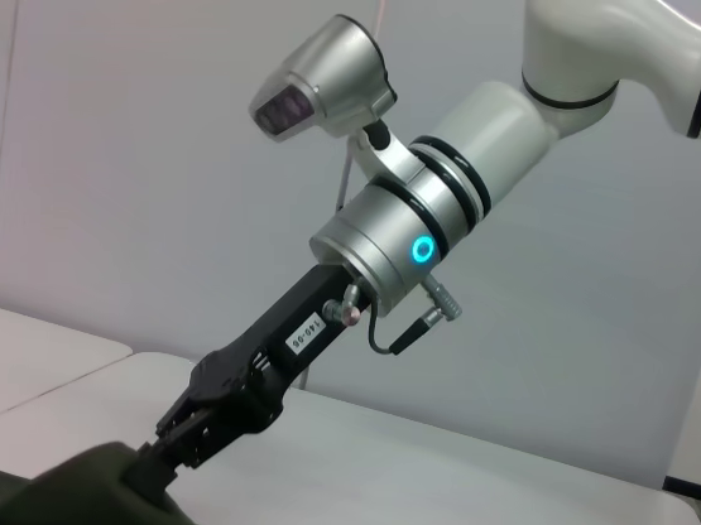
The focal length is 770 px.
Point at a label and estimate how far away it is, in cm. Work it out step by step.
Location: (311, 328)
Opposite edges: (290, 348), (321, 318)
Span in pixels = sqrt((321 - 290)^2 + (348 - 318)^2) = 43 px
Actual span ≈ 2.3 cm
Distance from the camera = focal length * actual span / span in pixels = 770 * 2.3 / 43 = 41.2 cm
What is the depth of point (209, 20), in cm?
76.8
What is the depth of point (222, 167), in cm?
79.6
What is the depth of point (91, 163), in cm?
82.1
